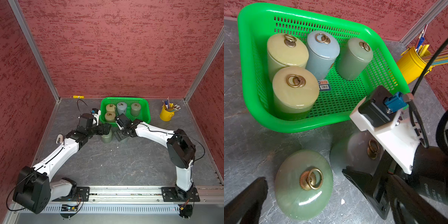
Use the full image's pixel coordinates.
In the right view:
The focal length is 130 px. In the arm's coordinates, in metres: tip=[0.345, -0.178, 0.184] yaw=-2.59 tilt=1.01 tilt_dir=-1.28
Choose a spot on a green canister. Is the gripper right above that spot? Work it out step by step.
Green canister: at (304, 184)
Where the gripper would land: (304, 182)
Error right in the image ≈ 0.000 m
Error up in the image ≈ -0.001 m
Image right, in the arm's axes = (cos(yaw), sin(yaw)) = (cos(-2.59), sin(-2.59)) = (-0.852, -0.524)
Image up, in the arm's axes = (-sin(yaw), cos(yaw)) = (0.524, -0.852)
Move = error right * image right + error up * image up = 0.000 * (-0.852, -0.524) + (-0.001) * (0.524, -0.852) = (-0.001, 0.001) m
New position = tip + move = (0.345, -0.178) + (-0.001, 0.001) = (0.344, -0.177) m
Distance to move = sqrt((-0.001)^2 + 0.001^2) = 0.001 m
Lined up (within 0.02 m)? 0.001 < 0.02, so yes
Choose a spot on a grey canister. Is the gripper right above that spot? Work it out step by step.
Grey canister: at (354, 153)
Where the gripper would land: (304, 182)
Error right in the image ≈ 0.083 m
Error up in the image ≈ 0.041 m
Image right, in the arm's axes = (cos(yaw), sin(yaw)) = (cos(-2.59), sin(-2.59)) = (-0.852, -0.524)
Image up, in the arm's axes = (-sin(yaw), cos(yaw)) = (0.524, -0.852)
Move = error right * image right + error up * image up = 0.083 * (-0.852, -0.524) + 0.041 * (0.524, -0.852) = (-0.049, -0.078) m
New position = tip + move = (0.345, -0.178) + (-0.049, -0.078) = (0.296, -0.256) m
Distance to move = sqrt((-0.049)^2 + (-0.078)^2) = 0.092 m
Lined up (within 0.02 m)? 0.092 >= 0.02, so no
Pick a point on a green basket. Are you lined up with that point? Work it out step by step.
Green basket: at (244, 77)
Where the gripper would land: (304, 182)
Error right in the image ≈ -0.100 m
Error up in the image ≈ 0.126 m
Image right, in the arm's axes = (cos(yaw), sin(yaw)) = (cos(-2.59), sin(-2.59)) = (-0.852, -0.524)
Image up, in the arm's axes = (-sin(yaw), cos(yaw)) = (0.524, -0.852)
Move = error right * image right + error up * image up = -0.100 * (-0.852, -0.524) + 0.126 * (0.524, -0.852) = (0.151, -0.055) m
New position = tip + move = (0.345, -0.178) + (0.151, -0.055) = (0.496, -0.233) m
Distance to move = sqrt(0.151^2 + (-0.055)^2) = 0.161 m
Lined up (within 0.02 m)? 0.161 >= 0.02, so no
